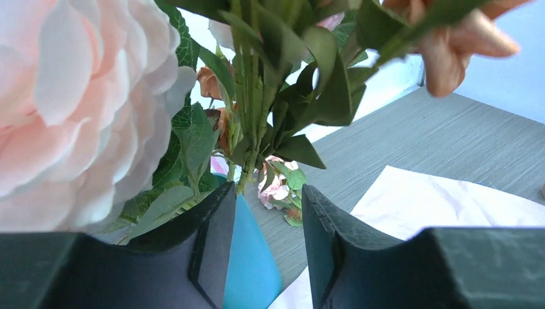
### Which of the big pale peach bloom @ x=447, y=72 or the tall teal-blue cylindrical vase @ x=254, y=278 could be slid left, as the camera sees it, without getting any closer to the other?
the tall teal-blue cylindrical vase

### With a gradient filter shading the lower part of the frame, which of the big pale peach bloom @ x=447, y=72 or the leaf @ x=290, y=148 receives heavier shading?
the leaf

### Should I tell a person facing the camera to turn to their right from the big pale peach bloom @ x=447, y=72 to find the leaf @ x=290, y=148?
yes

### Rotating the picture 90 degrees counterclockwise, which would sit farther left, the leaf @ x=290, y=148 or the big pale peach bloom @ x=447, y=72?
the big pale peach bloom

